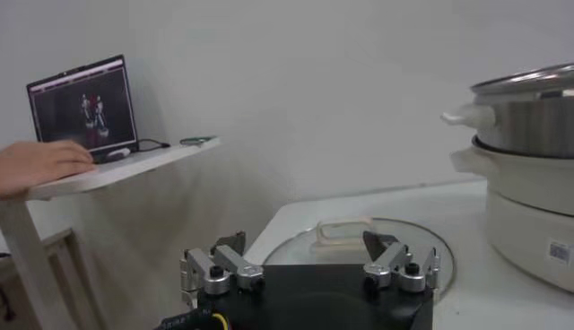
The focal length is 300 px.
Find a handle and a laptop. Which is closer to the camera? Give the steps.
Handle: at (475, 116), depth ≈ 33.7 cm
Laptop: at (81, 99), depth ≈ 80.3 cm
Depths: 33.7 < 80.3
Answer: handle
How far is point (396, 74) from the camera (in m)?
0.644
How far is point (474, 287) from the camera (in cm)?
33.9
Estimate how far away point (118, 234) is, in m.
0.982
